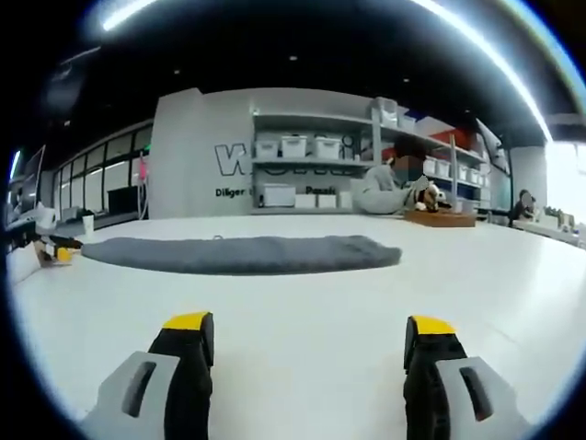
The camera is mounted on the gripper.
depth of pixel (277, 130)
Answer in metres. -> 2.55 metres.
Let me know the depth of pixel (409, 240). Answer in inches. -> 18 inches.
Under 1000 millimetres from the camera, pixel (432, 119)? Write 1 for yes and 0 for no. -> 0
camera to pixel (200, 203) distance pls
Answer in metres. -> 2.63 metres.
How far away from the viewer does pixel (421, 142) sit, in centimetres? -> 235 centimetres.
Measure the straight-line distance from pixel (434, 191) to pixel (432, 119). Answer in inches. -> 136 inches.
